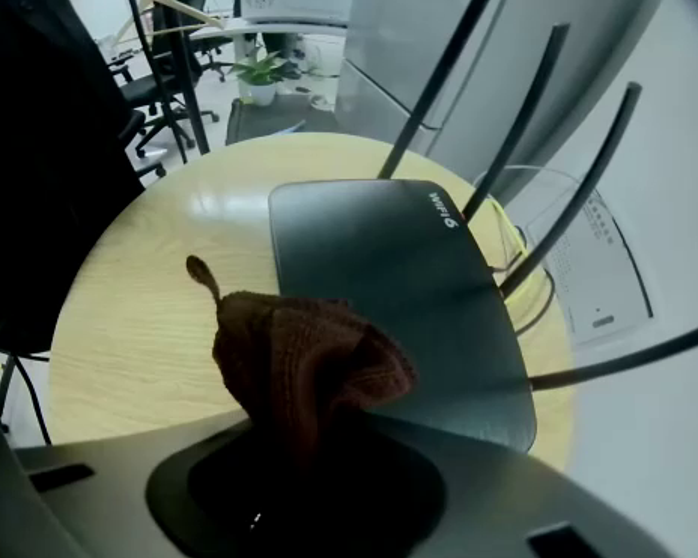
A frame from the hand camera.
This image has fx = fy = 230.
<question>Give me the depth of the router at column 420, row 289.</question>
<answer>165 mm</answer>
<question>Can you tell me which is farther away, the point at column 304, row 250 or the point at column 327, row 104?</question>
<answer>The point at column 327, row 104</answer>
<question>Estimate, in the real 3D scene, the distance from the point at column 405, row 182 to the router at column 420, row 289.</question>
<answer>113 mm</answer>
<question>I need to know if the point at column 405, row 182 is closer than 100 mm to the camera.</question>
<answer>No</answer>
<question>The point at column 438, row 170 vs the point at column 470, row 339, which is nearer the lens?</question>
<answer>The point at column 470, row 339</answer>
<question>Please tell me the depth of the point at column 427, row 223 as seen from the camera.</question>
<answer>197 mm</answer>
